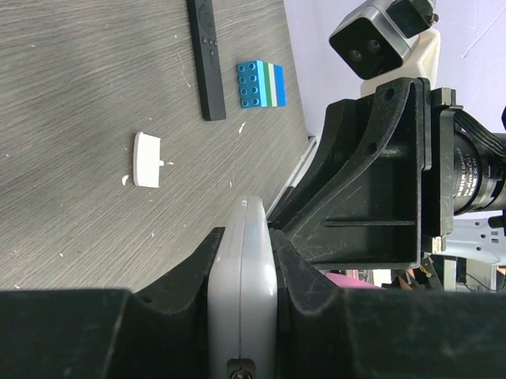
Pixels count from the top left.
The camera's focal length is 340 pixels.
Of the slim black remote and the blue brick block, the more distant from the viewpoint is the blue brick block.
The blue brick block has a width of 6.5 centimetres.
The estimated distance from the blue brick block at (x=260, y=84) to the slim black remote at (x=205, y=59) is 10.9 centimetres.
